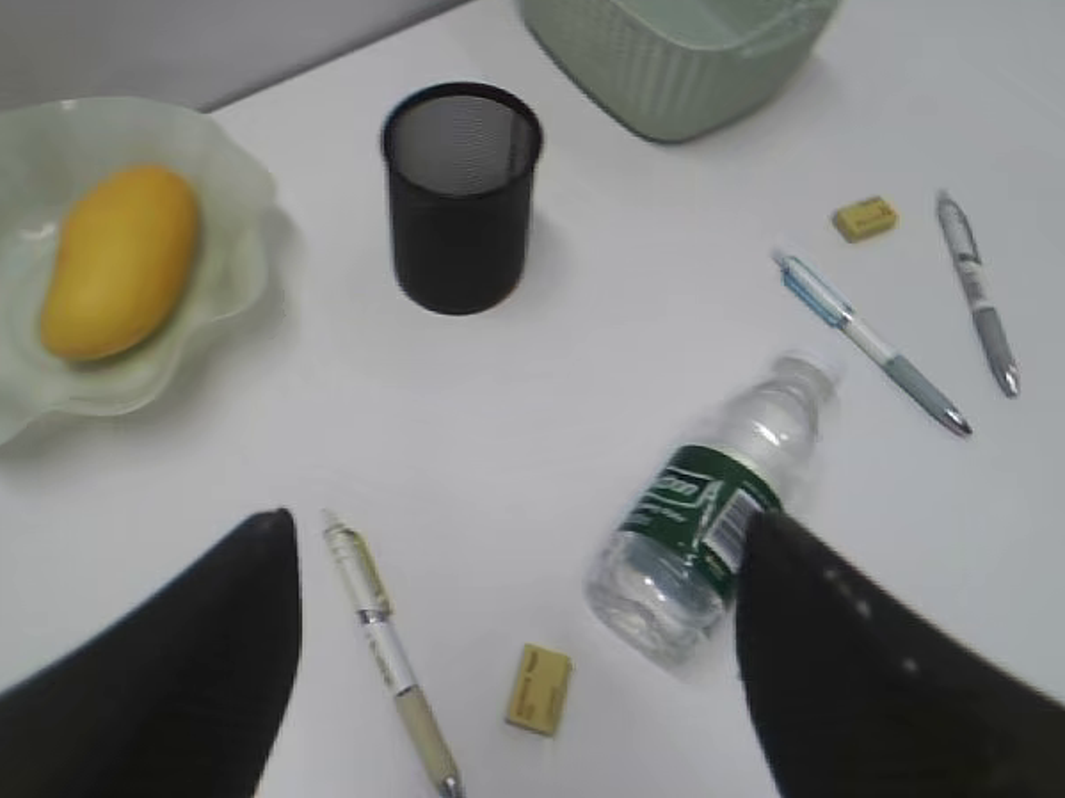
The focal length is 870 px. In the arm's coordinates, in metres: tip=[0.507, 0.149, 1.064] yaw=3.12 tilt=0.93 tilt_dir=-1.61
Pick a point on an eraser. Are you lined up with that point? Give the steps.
Eraser: at (544, 669)
Spot straight below the gripper: (476, 791)
Offset right in the image ≈ 0.029 m
Offset up in the image ≈ 0.047 m
Image right, in the arm's axes = (cos(yaw), sin(yaw)) = (cos(3.12), sin(3.12)) = (-1.000, 0.022)
Image up, in the arm's axes = (-sin(yaw), cos(yaw)) = (-0.022, -1.000)
Move = offset right × image right + offset up × image up = 0.029 × (-1.000, 0.022) + 0.047 × (-0.022, -1.000) = (-0.030, -0.046) m
Target = tip + move = (0.507, 0.149) + (-0.030, -0.046) = (0.477, 0.103) m
Distance to move = √((-0.030)² + (-0.046)²) = 0.055 m
Lined up (within 0.02 m)? 0.055 ≥ 0.02, so no
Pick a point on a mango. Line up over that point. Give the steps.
Mango: at (127, 247)
Spot straight below the gripper: (476, 791)
Offset right in the image ≈ -0.183 m
Offset up in the image ≈ 0.237 m
Image right, in the arm's axes = (cos(yaw), sin(yaw)) = (cos(3.12), sin(3.12)) = (-1.000, 0.022)
Image up, in the arm's axes = (-sin(yaw), cos(yaw)) = (-0.022, -1.000)
Move = offset right × image right + offset up × image up = -0.183 × (-1.000, 0.022) + 0.237 × (-0.022, -1.000) = (0.178, -0.241) m
Target = tip + move = (0.507, 0.149) + (0.178, -0.241) = (0.685, -0.092) m
Distance to move = √(0.178² + (-0.241)²) = 0.300 m
Lined up before the move (within 0.02 m)? 0.300 ≥ 0.02, so no
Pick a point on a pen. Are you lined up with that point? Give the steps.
Pen: at (825, 301)
Spot straight below the gripper: (476, 791)
Offset right in the image ≈ 0.191 m
Offset up in the image ≈ 0.249 m
Image right, in the arm's axes = (cos(yaw), sin(yaw)) = (cos(3.12), sin(3.12)) = (-1.000, 0.022)
Image up, in the arm's axes = (-sin(yaw), cos(yaw)) = (-0.022, -1.000)
Move = offset right × image right + offset up × image up = 0.191 × (-1.000, 0.022) + 0.249 × (-0.022, -1.000) = (-0.196, -0.245) m
Target = tip + move = (0.507, 0.149) + (-0.196, -0.245) = (0.311, -0.096) m
Distance to move = √((-0.196)² + (-0.245)²) = 0.314 m
Lined up (within 0.02 m)? 0.314 ≥ 0.02, so no
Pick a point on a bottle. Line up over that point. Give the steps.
Bottle: at (664, 574)
Spot straight below the gripper: (476, 791)
Offset right in the image ≈ 0.075 m
Offset up in the image ≈ 0.076 m
Image right, in the arm's axes = (cos(yaw), sin(yaw)) = (cos(3.12), sin(3.12)) = (-1.000, 0.022)
Image up, in the arm's axes = (-sin(yaw), cos(yaw)) = (-0.022, -1.000)
Move = offset right × image right + offset up × image up = 0.075 × (-1.000, 0.022) + 0.076 × (-0.022, -1.000) = (-0.077, -0.074) m
Target = tip + move = (0.507, 0.149) + (-0.077, -0.074) = (0.430, 0.075) m
Distance to move = √((-0.077)² + (-0.074)²) = 0.107 m
Lined up before the move (within 0.02 m)? 0.107 ≥ 0.02, so no
